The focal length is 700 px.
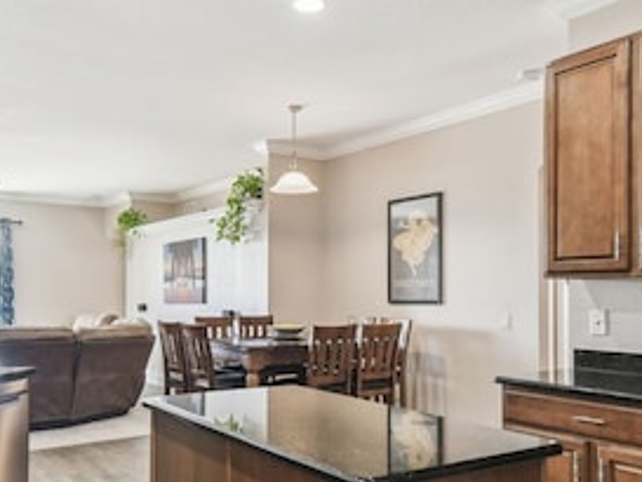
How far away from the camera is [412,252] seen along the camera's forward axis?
19.5 feet

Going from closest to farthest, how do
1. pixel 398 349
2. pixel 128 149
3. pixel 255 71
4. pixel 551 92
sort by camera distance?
pixel 551 92 < pixel 255 71 < pixel 398 349 < pixel 128 149

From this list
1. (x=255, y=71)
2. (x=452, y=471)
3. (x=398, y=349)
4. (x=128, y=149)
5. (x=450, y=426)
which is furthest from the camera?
(x=128, y=149)

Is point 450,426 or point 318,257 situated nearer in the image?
point 450,426

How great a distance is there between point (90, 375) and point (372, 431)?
4.96 metres

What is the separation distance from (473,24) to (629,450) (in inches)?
92.6

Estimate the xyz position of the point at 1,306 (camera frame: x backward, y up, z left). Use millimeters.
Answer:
(-9411, -926, 4402)

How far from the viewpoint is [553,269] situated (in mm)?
3355

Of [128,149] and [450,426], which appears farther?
[128,149]

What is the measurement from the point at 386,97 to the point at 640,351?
2737 mm

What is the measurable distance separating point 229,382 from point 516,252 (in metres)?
2.36

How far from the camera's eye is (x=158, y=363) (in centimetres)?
926

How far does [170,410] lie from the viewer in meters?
2.23

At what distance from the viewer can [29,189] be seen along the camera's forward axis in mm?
9193

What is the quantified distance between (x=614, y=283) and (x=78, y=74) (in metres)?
3.49

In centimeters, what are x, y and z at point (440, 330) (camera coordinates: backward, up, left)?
(-564, -74, -97)

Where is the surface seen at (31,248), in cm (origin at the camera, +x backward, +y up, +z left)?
(-976, -12, 410)

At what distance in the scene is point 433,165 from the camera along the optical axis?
582 cm

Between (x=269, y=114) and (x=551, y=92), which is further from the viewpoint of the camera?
(x=269, y=114)

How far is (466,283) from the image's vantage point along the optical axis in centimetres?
545

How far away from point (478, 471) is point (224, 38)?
3.09 metres

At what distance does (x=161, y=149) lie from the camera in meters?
6.91

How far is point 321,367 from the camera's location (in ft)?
16.3
